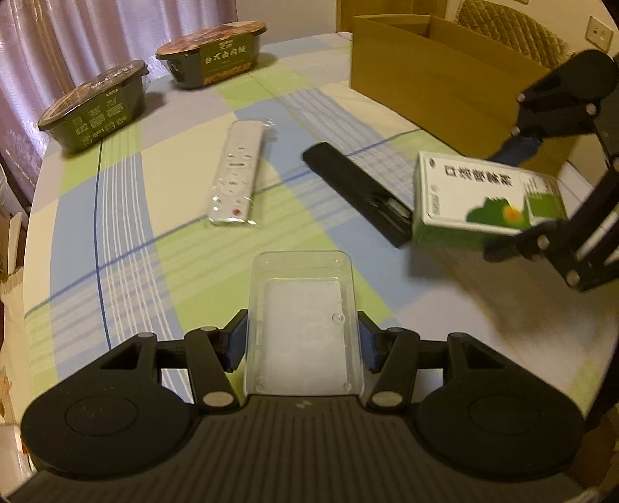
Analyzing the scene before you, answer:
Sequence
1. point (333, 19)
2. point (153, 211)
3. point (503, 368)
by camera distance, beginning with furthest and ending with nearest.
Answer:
point (333, 19) > point (153, 211) > point (503, 368)

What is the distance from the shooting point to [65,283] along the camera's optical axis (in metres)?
0.23

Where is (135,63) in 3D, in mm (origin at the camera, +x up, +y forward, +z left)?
(314, 355, 288)

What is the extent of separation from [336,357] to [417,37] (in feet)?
1.17

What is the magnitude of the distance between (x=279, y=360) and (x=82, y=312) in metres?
0.21

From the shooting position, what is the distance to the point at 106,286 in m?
0.23

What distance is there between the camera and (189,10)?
36.50 inches

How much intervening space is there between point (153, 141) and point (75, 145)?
0.15 metres

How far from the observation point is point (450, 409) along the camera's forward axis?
51mm

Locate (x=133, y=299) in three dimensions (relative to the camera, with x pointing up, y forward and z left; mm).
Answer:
(-47, 223, 152)

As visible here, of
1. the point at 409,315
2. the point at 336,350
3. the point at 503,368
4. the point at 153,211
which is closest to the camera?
the point at 503,368

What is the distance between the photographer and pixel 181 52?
354mm

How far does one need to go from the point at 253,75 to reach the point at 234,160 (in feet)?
0.89

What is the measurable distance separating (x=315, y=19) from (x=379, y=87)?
0.53m

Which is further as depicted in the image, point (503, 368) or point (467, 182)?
point (467, 182)

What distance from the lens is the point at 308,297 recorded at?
0.549ft

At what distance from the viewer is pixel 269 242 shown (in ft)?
0.84

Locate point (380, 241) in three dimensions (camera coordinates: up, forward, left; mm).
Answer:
(5, 253, -68)

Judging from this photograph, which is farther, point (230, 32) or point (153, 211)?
point (230, 32)

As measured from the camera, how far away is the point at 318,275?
168 mm

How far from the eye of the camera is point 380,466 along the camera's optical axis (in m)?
0.04

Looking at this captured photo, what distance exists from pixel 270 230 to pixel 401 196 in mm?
138
